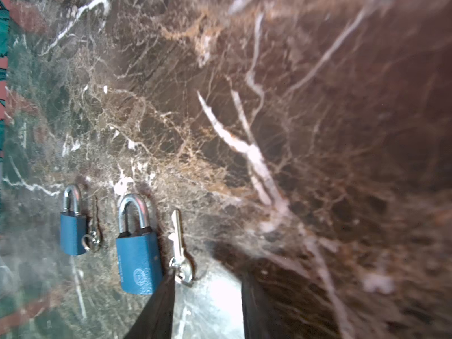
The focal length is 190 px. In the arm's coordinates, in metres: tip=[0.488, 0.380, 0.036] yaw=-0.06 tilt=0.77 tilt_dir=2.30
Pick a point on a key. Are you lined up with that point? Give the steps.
Key: at (180, 263)
Going straight down, the gripper lands at: (219, 273)
Error right in the picture ≈ -0.028 m
Error up in the picture ≈ 0.000 m
Picture right, in the arm's axes = (cos(yaw), sin(yaw)) = (cos(-0.06), sin(-0.06)) = (0.998, -0.060)
Picture up, in the arm's axes = (-sin(yaw), cos(yaw)) = (0.060, 0.998)
Move = error right · picture right + error up · picture up = -0.028 · (0.998, -0.060) + 0.000 · (0.060, 0.998) = (-0.028, 0.002) m
Target = tip + move = (0.488, 0.380) + (-0.028, 0.002) = (0.460, 0.382) m
Distance to move = √((-0.028)² + 0.002²) = 0.028 m
Lined up (within 0.02 m)? 0.028 ≥ 0.02, so no
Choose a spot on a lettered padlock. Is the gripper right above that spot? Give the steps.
Lettered padlock: at (140, 267)
Going straight down, the gripper lands at: (219, 273)
Error right in the picture ≈ -0.051 m
Error up in the picture ≈ -0.004 m
Picture right, in the arm's axes = (cos(yaw), sin(yaw)) = (cos(-0.06), sin(-0.06)) = (0.998, -0.060)
Picture up, in the arm's axes = (-sin(yaw), cos(yaw)) = (0.060, 0.998)
Move = error right · picture right + error up · picture up = -0.051 · (0.998, -0.060) + (-0.004) · (0.060, 0.998) = (-0.051, -0.001) m
Target = tip + move = (0.488, 0.380) + (-0.051, -0.001) = (0.437, 0.379) m
Distance to move = √((-0.051)² + (-0.001)²) = 0.051 m
Lined up (within 0.02 m)? 0.051 ≥ 0.02, so no
